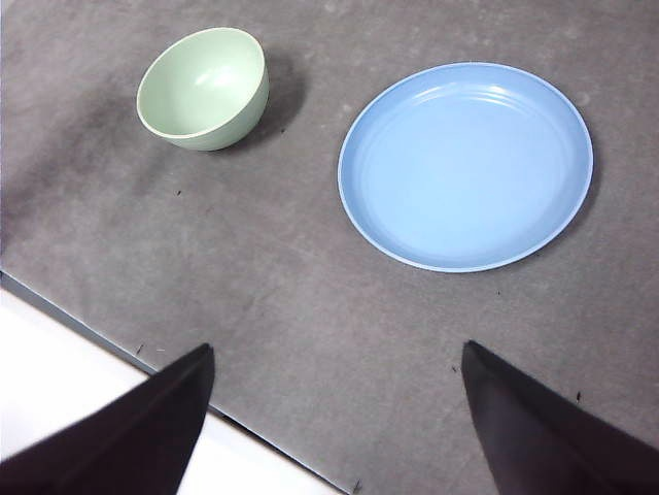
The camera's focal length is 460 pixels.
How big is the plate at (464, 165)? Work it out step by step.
True size ≈ 19.9 cm
Edge pixels: (338, 177), (593, 157)
Size in pixels = √((593 − 338)² + (177 − 157)²) = 256 px
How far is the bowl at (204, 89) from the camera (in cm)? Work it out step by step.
True size ≈ 13.6 cm
Edge pixels: (138, 89), (269, 89)
Size in pixels = 269 − 138 = 131 px
Depth = focal length × true size ÷ size in pixels = 460 × 13.6 ÷ 131 = 47.8 cm
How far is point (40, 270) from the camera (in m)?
0.477
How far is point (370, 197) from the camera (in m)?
0.408
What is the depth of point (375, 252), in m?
0.393
